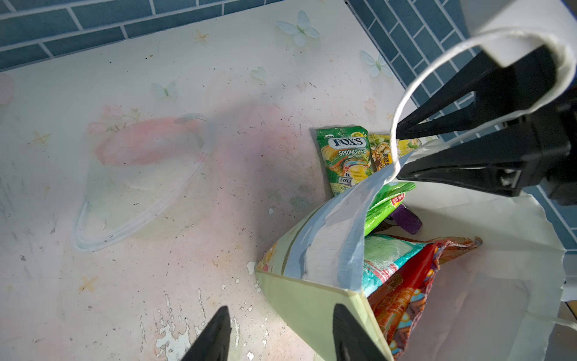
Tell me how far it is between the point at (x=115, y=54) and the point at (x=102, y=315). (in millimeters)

Approximately 402 mm.

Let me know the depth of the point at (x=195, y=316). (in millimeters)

310 mm, roughly.

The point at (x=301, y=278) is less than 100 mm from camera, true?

no

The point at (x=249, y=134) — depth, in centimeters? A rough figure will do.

40 cm from the camera.

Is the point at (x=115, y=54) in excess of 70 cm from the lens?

no

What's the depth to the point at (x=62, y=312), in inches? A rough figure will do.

Somewhere near 11 in.

